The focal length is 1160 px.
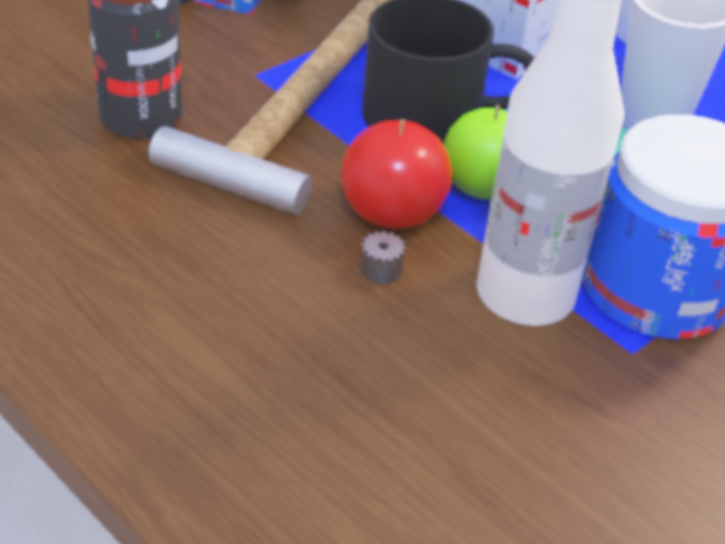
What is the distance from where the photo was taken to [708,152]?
0.666m

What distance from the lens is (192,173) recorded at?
76.9 centimetres

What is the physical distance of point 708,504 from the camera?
622 millimetres

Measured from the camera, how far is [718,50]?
796 millimetres

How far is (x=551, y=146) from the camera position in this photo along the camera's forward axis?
615 millimetres

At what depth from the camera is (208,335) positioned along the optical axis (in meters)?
0.680

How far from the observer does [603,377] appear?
0.679 meters

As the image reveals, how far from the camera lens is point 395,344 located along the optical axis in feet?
2.251

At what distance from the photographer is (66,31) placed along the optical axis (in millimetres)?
905
